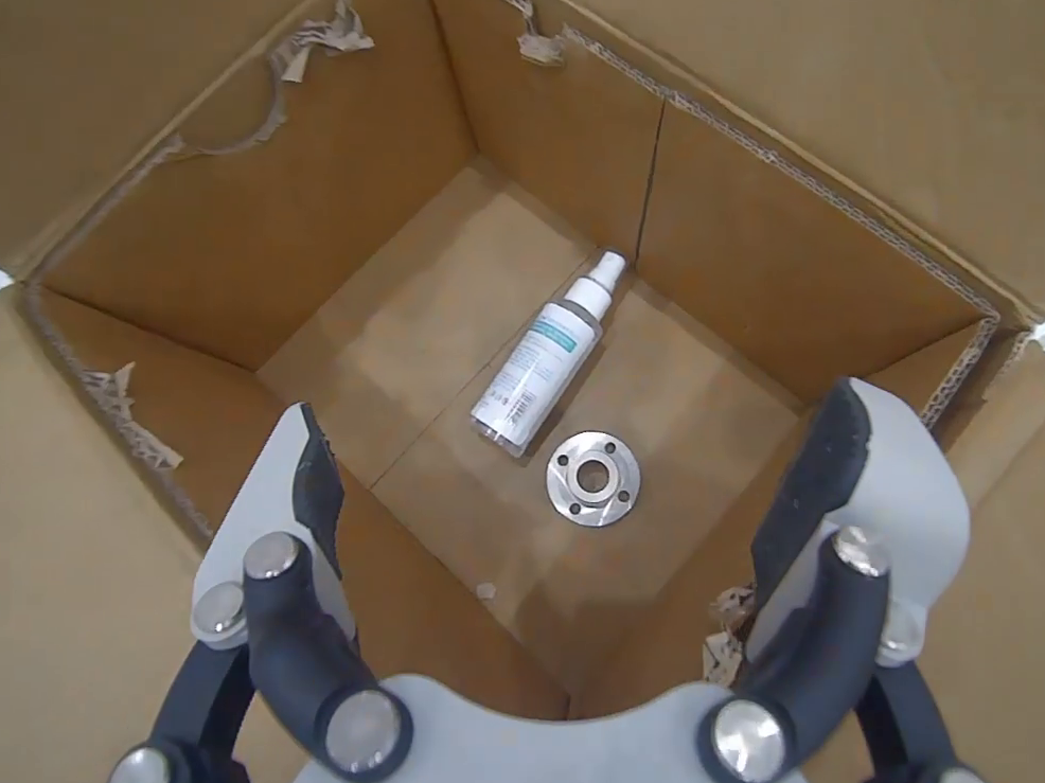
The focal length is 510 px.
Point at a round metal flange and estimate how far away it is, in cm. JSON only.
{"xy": [594, 477], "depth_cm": 31.0}
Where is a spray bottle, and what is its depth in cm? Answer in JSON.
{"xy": [544, 359], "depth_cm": 29.1}
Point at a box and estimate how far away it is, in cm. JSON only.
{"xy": [224, 163], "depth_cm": 22.7}
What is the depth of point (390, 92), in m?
0.270
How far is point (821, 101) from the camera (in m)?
0.163
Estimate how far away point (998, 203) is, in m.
0.147
